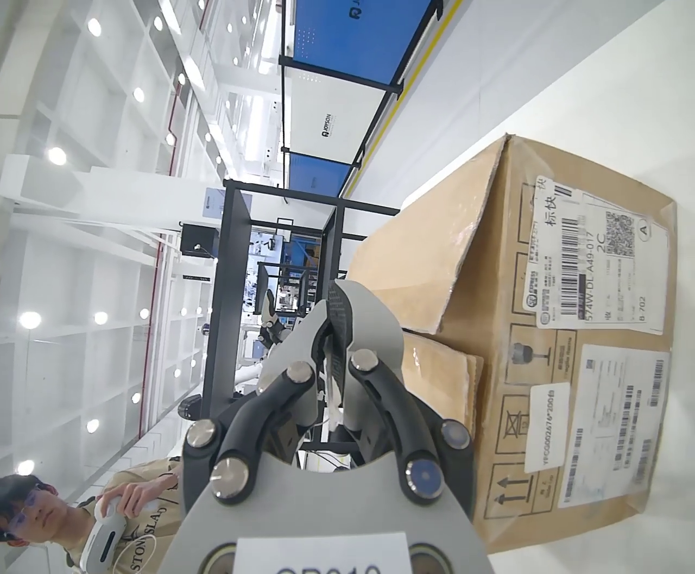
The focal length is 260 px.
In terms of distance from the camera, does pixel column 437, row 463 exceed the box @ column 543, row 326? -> no
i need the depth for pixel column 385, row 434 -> roughly 7.7 cm
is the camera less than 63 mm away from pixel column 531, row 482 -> no
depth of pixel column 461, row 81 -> roughly 150.8 cm
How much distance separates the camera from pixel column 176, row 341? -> roughly 562.3 cm
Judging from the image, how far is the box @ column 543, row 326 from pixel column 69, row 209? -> roughly 552.7 cm
